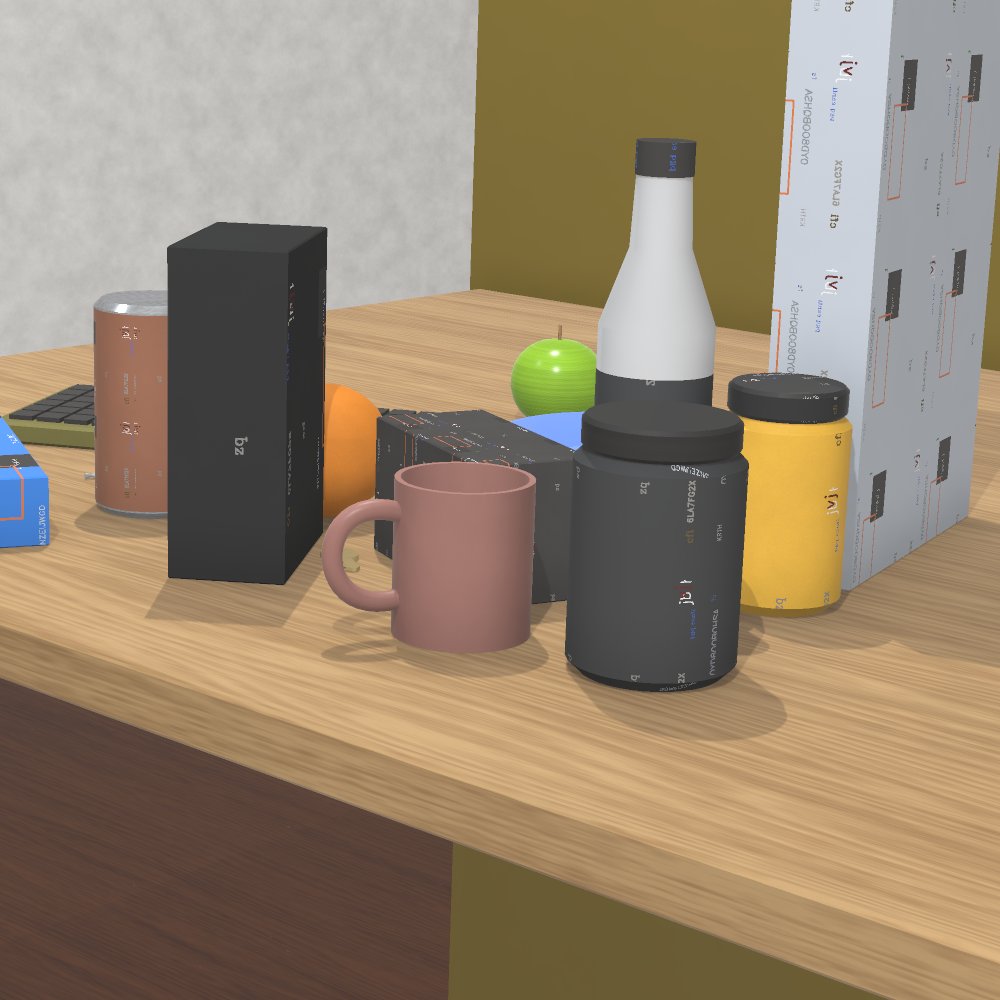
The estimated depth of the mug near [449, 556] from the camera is 1.04 meters.
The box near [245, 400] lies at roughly 1.13 meters from the camera.
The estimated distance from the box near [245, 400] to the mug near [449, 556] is 0.16 meters.
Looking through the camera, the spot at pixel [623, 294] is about 1.12 meters away.
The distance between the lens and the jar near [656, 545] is 0.99 meters.
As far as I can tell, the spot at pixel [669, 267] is 1.12 meters from the camera.
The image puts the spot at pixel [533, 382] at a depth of 1.53 meters.
